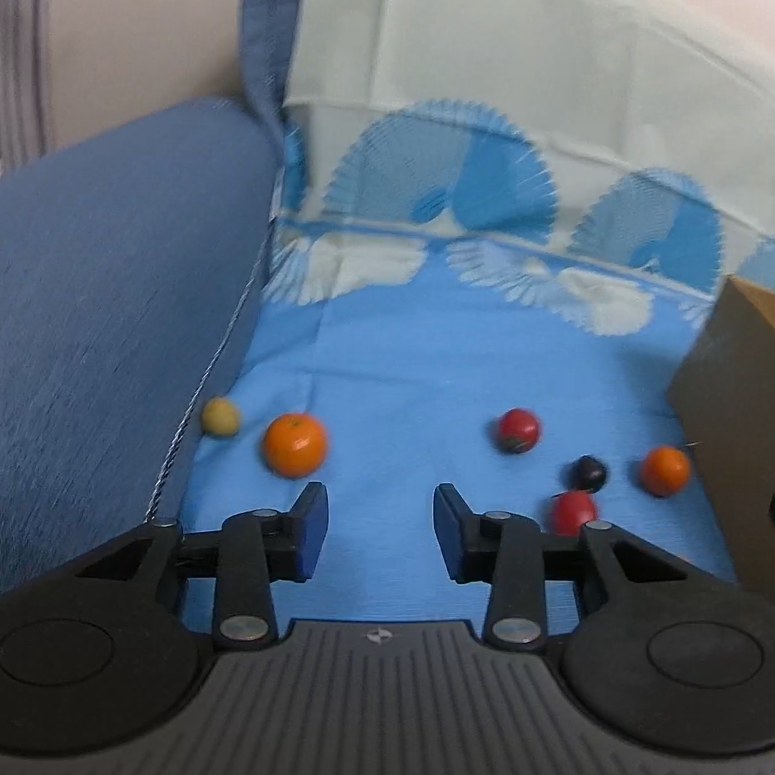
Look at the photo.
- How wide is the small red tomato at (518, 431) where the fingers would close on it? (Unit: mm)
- I'd say 31 millimetres.
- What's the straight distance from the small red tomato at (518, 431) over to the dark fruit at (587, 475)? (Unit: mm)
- They're about 59 millimetres apart.
